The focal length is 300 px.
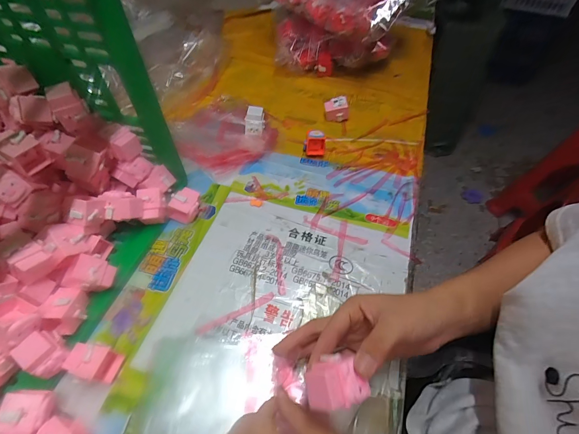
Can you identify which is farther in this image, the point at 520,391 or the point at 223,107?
the point at 223,107

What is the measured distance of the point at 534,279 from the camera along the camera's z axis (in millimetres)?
264

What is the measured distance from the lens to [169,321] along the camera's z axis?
378 mm

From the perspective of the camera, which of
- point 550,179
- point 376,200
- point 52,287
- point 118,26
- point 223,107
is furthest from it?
point 550,179

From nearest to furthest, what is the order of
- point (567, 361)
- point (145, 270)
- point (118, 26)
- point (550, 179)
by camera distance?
point (567, 361) → point (118, 26) → point (145, 270) → point (550, 179)

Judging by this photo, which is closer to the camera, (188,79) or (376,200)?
(376,200)

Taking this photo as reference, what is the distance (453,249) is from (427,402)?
100.9cm

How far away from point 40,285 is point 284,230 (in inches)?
11.93

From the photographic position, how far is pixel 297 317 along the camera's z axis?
388 millimetres

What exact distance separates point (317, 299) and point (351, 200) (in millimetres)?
182

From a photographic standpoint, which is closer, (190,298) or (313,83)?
(190,298)

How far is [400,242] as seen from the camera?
456 mm

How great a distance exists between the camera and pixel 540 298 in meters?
0.258

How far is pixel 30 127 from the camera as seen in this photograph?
14.69 inches

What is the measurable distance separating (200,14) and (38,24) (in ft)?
2.287

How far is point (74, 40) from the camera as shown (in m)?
0.327

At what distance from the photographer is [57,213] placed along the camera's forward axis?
365 millimetres

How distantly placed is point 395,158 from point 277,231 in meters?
0.270

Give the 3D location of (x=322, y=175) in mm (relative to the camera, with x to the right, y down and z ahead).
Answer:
(58, -72, 536)

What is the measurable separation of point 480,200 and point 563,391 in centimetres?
137.8

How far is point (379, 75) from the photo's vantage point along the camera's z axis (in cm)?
72.2

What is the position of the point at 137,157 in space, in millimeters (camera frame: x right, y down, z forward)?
(-208, -82, 416)

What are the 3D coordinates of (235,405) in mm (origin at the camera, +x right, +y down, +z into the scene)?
(-57, 201, 324)
